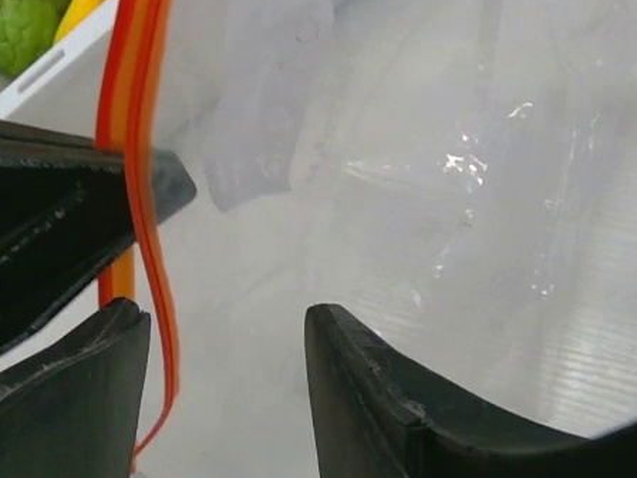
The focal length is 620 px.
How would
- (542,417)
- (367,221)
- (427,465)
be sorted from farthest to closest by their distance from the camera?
(367,221)
(542,417)
(427,465)

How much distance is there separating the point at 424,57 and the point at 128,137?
0.950 feet

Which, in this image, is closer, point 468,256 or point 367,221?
point 468,256

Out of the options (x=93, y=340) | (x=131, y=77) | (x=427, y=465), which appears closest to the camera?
(x=427, y=465)

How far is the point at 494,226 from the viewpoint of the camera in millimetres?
370

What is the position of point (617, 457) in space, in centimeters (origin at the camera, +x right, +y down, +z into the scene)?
(1.9, 1.4, 4.2)

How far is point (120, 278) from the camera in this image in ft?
0.646

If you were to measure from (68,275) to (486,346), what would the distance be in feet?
0.803

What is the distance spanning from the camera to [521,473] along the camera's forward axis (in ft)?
0.157

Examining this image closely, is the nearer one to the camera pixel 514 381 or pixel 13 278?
pixel 13 278

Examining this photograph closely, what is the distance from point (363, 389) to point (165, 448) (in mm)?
348

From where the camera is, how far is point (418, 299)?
1.226 feet

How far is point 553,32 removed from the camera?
0.392 meters

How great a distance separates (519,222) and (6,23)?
40.8 cm

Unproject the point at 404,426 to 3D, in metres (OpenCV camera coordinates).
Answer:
(0.010, 0.023, 0.078)

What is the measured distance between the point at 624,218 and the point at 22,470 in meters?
0.343

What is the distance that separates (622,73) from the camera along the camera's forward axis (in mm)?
370

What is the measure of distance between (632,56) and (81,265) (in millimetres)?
330

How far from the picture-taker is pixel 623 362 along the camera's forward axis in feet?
1.073

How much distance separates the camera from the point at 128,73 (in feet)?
0.538

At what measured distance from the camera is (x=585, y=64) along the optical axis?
0.379 meters

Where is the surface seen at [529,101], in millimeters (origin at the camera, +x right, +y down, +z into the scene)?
(123, -82, 385)

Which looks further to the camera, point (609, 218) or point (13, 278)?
point (609, 218)
